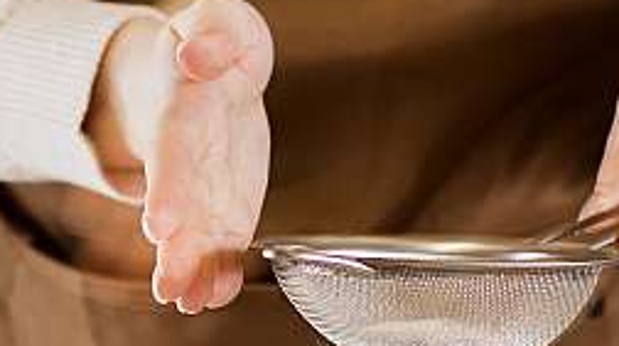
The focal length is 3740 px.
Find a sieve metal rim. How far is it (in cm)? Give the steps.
Pixel: (433, 253)
Edges: (256, 246), (617, 256)
Size in the image = sqrt((617 - 256)^2 + (256 - 246)^2) = 361 px
True size: about 12.9 cm
Distance = focal length * true size / size in the image = 3740 * 12.9 / 361 = 133.6 cm
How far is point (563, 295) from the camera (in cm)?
138.1
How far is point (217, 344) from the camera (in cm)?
159.8
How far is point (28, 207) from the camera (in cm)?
166.9
